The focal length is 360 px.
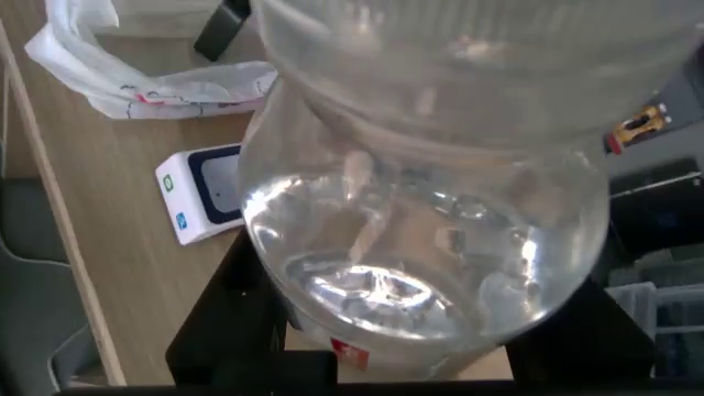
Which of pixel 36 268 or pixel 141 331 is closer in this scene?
pixel 141 331

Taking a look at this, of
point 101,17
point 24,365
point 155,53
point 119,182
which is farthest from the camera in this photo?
point 24,365

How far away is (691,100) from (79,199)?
2236mm

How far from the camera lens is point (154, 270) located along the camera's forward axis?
1.302ft

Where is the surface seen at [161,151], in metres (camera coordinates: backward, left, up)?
(-0.442, 0.235, 0.055)

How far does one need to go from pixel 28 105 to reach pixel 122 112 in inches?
3.24

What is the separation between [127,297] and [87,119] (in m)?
0.203

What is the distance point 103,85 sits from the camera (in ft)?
1.255

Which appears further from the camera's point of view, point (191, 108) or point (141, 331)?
point (191, 108)

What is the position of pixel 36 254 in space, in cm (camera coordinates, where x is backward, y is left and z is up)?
(-83.0, 73.6, -13.9)

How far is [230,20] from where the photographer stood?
46.4cm

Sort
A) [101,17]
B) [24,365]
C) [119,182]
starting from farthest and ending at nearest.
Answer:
[24,365], [119,182], [101,17]

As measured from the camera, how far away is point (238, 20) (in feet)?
1.519

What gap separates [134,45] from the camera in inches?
17.98

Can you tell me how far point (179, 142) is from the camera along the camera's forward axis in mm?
461

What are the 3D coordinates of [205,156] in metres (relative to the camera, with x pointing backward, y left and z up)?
(-0.416, 0.169, 0.045)

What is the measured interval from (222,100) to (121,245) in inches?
8.09

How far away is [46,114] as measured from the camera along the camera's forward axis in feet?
1.220

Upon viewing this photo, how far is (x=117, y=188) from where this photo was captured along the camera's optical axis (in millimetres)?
396

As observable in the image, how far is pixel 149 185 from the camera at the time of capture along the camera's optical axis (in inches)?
16.55

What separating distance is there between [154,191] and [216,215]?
0.086 meters

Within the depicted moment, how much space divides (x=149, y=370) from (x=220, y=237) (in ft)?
0.533

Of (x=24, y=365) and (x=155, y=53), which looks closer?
(x=155, y=53)
